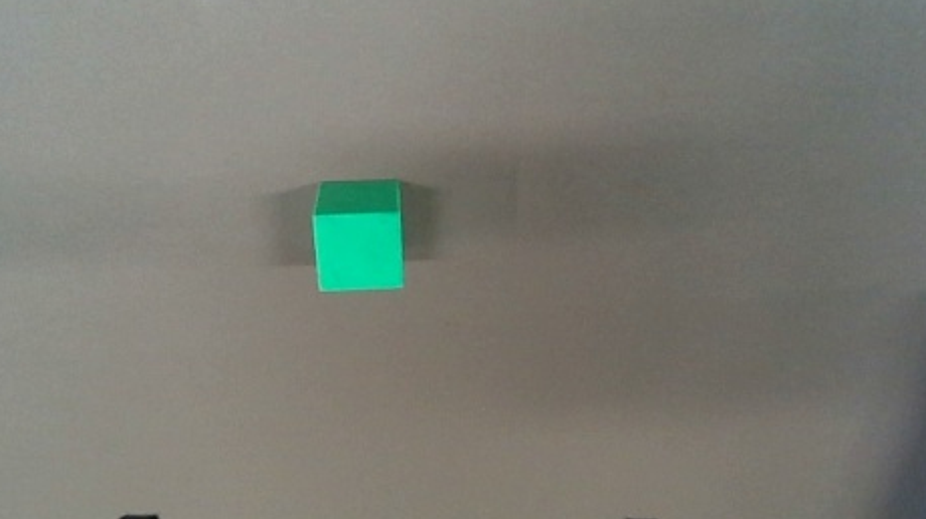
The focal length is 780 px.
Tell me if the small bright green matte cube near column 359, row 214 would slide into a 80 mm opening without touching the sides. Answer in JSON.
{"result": true}
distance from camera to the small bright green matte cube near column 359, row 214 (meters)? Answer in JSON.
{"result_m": 0.299}
